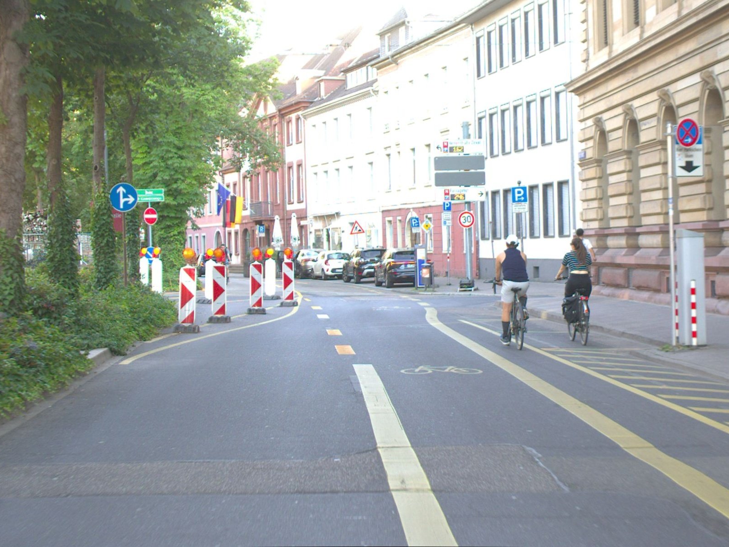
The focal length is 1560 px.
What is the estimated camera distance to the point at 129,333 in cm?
2269

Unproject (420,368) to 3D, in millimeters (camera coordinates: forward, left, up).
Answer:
(19293, -696, -1162)

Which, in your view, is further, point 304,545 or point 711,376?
point 711,376

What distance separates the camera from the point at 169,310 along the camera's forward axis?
94.7 ft

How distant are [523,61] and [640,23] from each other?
25.9 metres

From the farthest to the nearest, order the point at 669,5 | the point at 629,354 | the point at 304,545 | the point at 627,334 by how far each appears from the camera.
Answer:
the point at 669,5 > the point at 627,334 > the point at 629,354 > the point at 304,545

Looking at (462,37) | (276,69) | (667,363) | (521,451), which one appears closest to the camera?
(521,451)

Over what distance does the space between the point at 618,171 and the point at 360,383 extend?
24.6 m

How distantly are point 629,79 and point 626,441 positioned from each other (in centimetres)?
2710

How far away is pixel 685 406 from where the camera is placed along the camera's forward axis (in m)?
14.6

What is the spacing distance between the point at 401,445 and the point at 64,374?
5619 mm

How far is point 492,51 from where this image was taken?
68.1 meters

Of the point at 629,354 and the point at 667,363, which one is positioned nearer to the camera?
the point at 667,363

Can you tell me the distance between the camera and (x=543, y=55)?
60.3 metres

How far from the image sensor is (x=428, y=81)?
7806 centimetres

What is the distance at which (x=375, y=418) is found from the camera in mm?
13582

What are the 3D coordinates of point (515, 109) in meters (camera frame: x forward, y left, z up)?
(64.55, -6.27, 6.74)

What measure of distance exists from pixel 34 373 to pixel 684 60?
68.5 feet

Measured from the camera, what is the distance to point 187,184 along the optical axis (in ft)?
184

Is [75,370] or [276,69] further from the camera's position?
[276,69]

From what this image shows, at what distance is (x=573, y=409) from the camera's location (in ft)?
47.3

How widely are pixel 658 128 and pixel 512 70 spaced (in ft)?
98.1

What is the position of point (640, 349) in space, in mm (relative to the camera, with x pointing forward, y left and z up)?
(23261, -4115, -1129)
